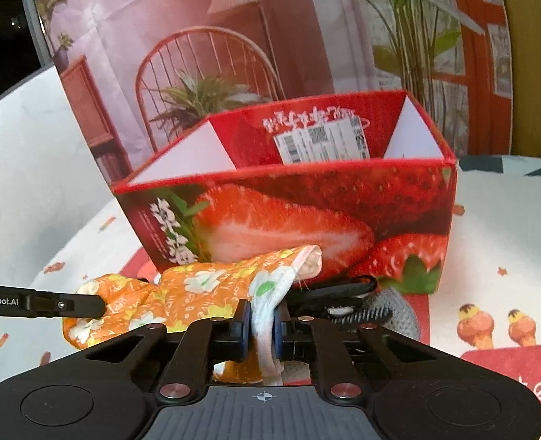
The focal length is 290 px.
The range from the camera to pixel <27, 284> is 0.86 metres.
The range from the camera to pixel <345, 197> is 0.19 metres.
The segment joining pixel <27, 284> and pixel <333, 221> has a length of 1.25 metres.
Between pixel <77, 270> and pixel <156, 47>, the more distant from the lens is pixel <156, 47>.
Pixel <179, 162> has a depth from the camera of 0.37 metres.
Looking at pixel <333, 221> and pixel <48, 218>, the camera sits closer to pixel <333, 221>.
